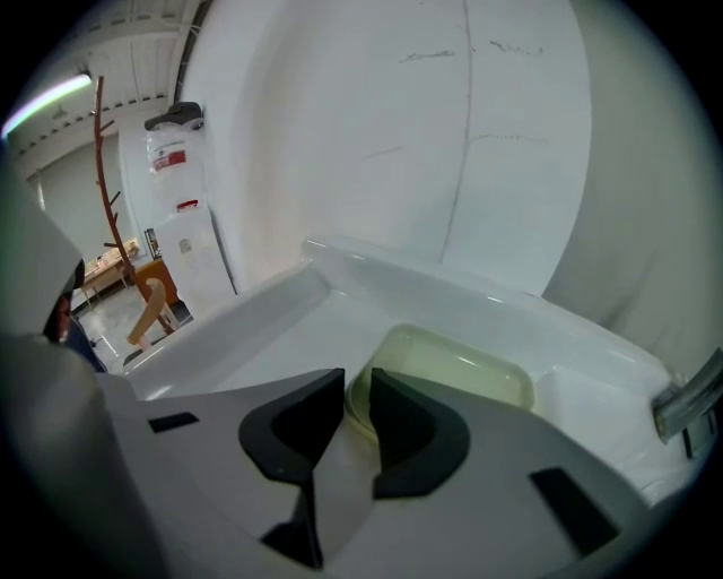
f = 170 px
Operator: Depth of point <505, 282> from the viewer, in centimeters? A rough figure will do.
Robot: 12 cm.
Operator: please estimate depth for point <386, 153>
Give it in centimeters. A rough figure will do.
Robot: 13 cm.
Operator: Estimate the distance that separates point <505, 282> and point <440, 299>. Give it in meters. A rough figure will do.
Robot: 0.06 m.
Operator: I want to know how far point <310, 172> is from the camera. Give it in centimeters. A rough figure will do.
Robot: 19 cm.
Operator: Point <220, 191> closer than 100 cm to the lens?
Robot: Yes.
